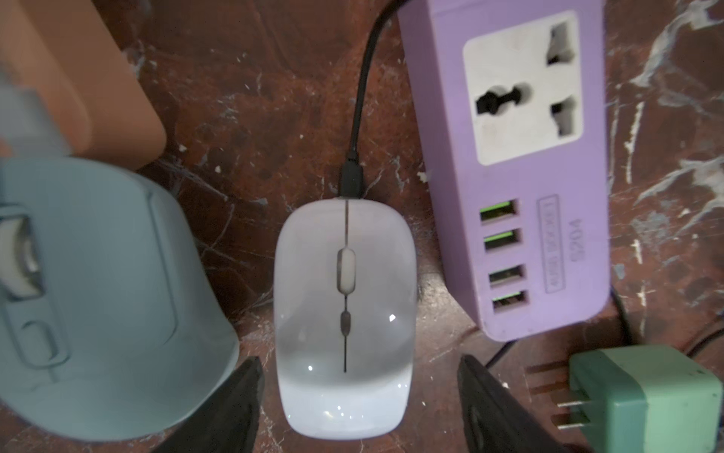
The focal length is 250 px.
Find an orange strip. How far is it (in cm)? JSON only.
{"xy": [78, 77], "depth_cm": 7.5}
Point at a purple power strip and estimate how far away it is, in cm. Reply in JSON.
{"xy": [509, 176], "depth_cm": 8.2}
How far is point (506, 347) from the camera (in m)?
0.130
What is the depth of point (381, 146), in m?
0.108
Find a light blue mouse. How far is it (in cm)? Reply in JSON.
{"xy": [97, 294], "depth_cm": 6.6}
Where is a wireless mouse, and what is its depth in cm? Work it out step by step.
Location: (345, 313)
Edges: (274, 320), (415, 318)
Apparent size = sqrt((415 - 274)^2 + (320 - 318)^2) = 141 px
Actual size ≈ 5.5 cm
Depth = focal length * actual size / apparent size = 250 * 5.5 / 141 = 9.8 cm
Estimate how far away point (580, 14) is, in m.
0.073
